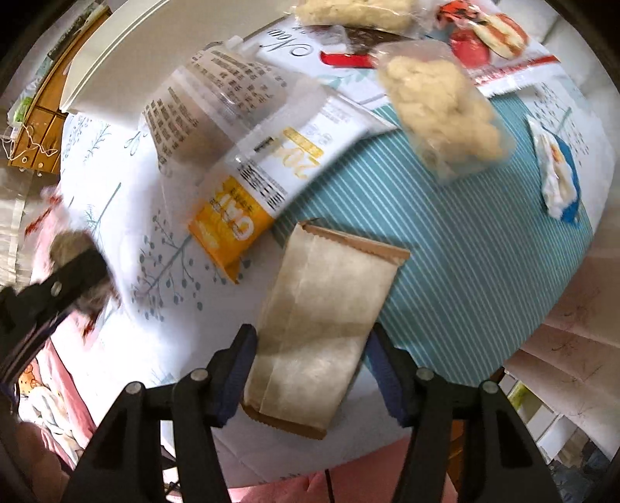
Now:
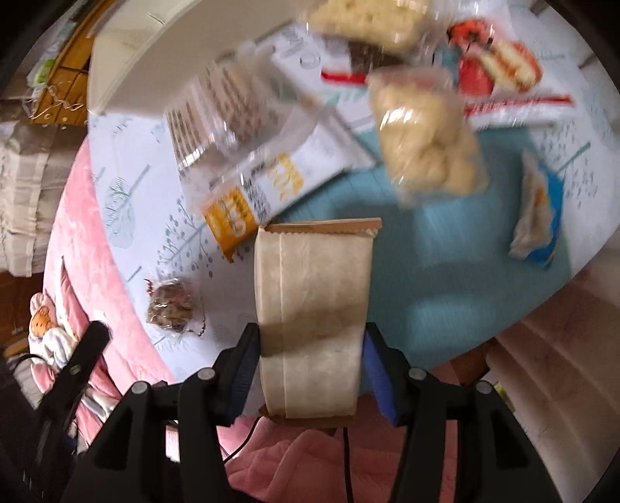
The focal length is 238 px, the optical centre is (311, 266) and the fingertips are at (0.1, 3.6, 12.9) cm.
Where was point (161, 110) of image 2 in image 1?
[137, 114]
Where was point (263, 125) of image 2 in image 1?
[269, 91]
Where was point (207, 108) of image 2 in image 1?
[196, 85]
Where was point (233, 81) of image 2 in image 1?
[227, 56]
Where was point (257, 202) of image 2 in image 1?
[264, 188]
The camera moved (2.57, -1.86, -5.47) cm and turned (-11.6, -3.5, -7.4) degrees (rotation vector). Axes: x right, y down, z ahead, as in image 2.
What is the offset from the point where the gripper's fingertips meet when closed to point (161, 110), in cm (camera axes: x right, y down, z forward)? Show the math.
Match in image 1: (137, 114)
Lens distortion: too large to triangulate
Estimated depth ≈ 16.7 cm
Right of the camera ≈ -15.4 cm
Down from the camera ≈ -15.9 cm
Offset = (right, down, depth) - fingertips = (-15.4, -15.9, 16.7) - (0.1, 3.6, 12.9) = (-15.5, -19.5, 3.8) cm
Would closing now pinch that exact spot? no
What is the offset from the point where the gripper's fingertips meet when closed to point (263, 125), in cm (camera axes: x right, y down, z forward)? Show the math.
Match in image 1: (269, 91)
Lens distortion: too large to triangulate
Estimated depth ≈ 13.3 cm
Right of the camera ≈ -3.1 cm
Down from the camera ≈ -9.2 cm
Offset = (right, down, depth) - fingertips = (-3.1, -9.2, 13.3) - (0.1, 3.6, 12.9) = (-3.2, -12.8, 0.4) cm
Would closing now pinch that exact spot? no
